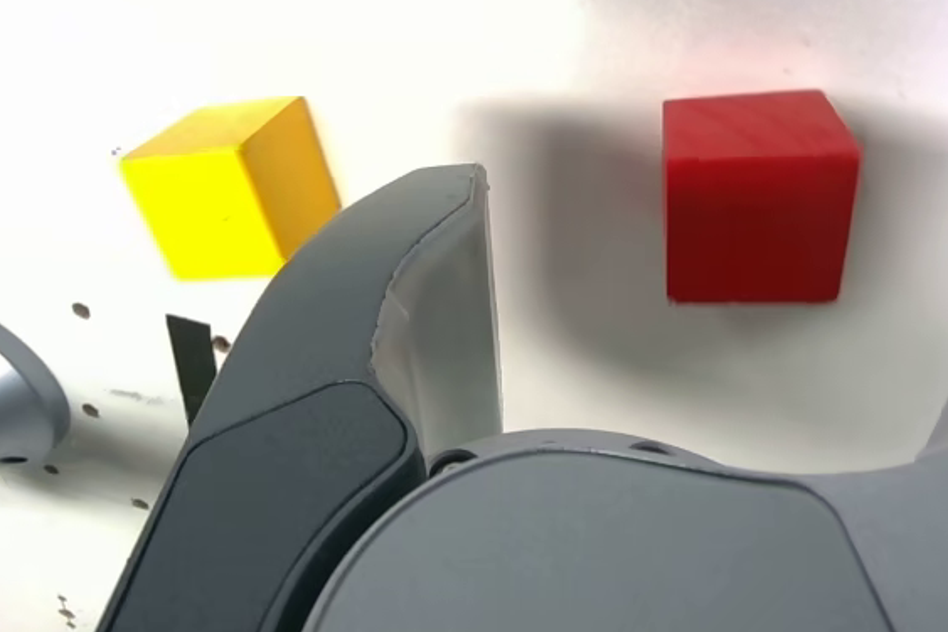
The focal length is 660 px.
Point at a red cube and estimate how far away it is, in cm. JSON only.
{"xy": [758, 196], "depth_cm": 14.4}
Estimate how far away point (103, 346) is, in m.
0.286
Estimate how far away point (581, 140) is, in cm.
19.1
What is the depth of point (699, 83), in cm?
17.5
